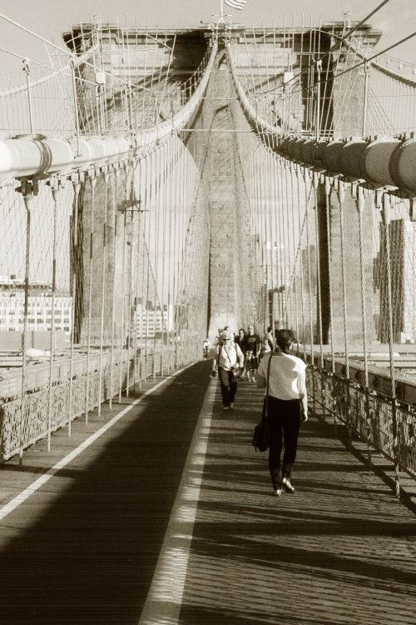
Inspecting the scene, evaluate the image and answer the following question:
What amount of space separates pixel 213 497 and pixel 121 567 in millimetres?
2148

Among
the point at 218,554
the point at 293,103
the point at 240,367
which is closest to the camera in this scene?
the point at 218,554

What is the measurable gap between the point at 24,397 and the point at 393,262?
18.4 m

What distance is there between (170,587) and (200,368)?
29.8 metres

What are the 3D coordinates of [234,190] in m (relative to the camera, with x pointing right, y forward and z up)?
(1.12, 45.61, 5.21)

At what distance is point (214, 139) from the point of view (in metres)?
44.7

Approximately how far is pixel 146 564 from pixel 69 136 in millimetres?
8429

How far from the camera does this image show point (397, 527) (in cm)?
657

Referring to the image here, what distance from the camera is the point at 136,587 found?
508 centimetres

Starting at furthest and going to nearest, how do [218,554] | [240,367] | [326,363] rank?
[326,363] → [240,367] → [218,554]

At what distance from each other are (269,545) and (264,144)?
23833mm

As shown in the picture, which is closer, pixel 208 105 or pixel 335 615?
pixel 335 615

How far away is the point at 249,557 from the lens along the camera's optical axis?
18.7 feet

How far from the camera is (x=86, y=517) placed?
275 inches

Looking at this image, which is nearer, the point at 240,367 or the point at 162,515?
the point at 162,515

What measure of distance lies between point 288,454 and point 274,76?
119 ft

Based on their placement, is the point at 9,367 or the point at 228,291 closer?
the point at 9,367

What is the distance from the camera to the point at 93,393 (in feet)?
52.4

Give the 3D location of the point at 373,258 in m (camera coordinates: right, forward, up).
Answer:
(6.14, 39.64, 2.00)

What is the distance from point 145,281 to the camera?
29.7m

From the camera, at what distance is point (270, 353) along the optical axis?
26.5ft

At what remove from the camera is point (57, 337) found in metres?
38.6

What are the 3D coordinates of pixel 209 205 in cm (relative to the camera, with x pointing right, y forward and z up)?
(5, 4547, 455)
